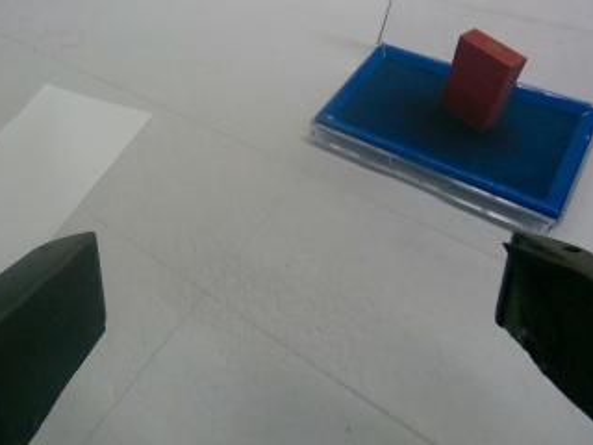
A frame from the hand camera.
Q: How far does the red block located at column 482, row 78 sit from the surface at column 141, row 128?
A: 20.7 cm
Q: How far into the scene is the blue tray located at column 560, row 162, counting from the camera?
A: 21.7 cm
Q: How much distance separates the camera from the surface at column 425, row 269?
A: 20.2 cm
